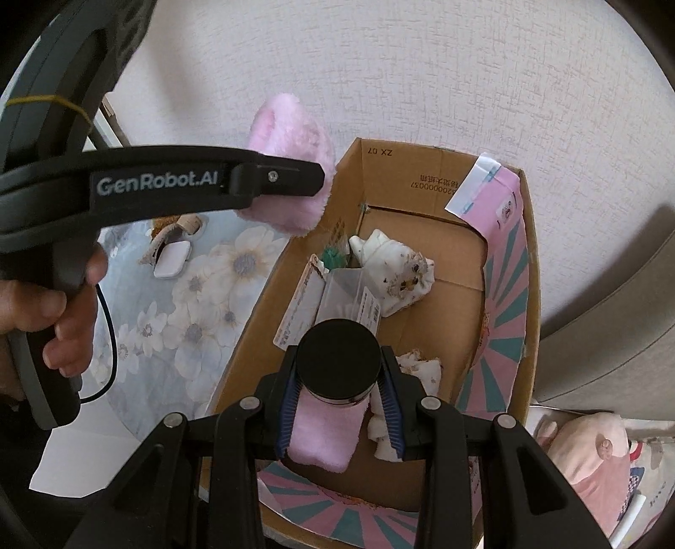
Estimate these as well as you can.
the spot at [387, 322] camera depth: 23.8 cm
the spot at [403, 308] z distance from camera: 24.1 cm
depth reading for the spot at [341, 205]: 22.8 cm
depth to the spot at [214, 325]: 27.2 cm
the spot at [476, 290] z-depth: 23.6 cm
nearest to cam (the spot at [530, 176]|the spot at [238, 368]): the spot at [238, 368]
